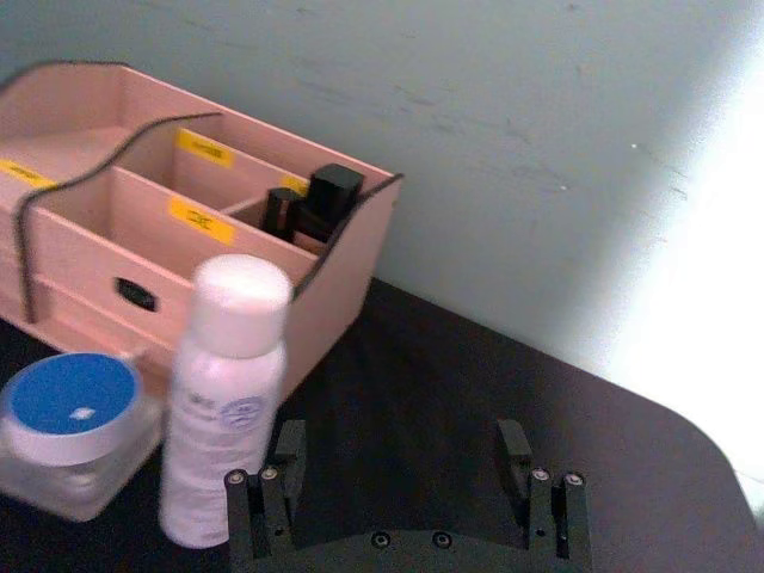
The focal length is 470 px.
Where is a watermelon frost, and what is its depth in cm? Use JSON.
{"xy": [76, 412], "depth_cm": 20.8}
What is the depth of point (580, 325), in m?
0.464
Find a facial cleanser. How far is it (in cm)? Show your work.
Location: (225, 406)
Edges: (171, 392), (276, 412)
Apparent size = √((276 − 171)² + (412 − 392)²) = 107 px
Real size ≈ 4.3 cm
Distance = focal length × real size / apparent size = 470 × 4.3 / 107 = 18.9 cm
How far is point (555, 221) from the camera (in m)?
0.433
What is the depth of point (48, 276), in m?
0.290
